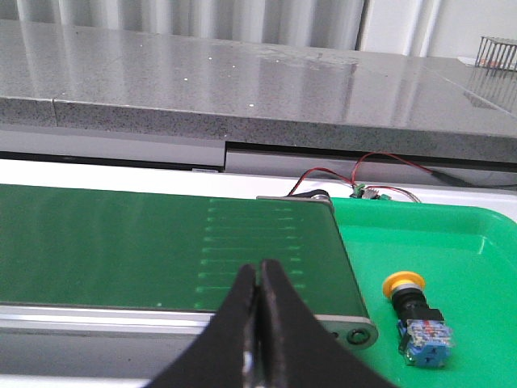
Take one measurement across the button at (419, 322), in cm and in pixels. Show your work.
Actual span: about 8.1 cm
Endpoints: (406, 271), (432, 367)
Apparent span = sqrt((432 - 406)^2 + (367 - 271)^2) = 99 px
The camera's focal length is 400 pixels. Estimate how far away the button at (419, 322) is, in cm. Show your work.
Depth = focal length * actual span / apparent span = 400 * 8.1 / 99 = 32.7 cm
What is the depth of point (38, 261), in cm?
29.7
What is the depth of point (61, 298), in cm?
26.9
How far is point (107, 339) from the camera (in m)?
0.276
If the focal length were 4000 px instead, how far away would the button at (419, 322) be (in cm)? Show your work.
Depth = focal length * actual span / apparent span = 4000 * 8.1 / 99 = 327.3 cm
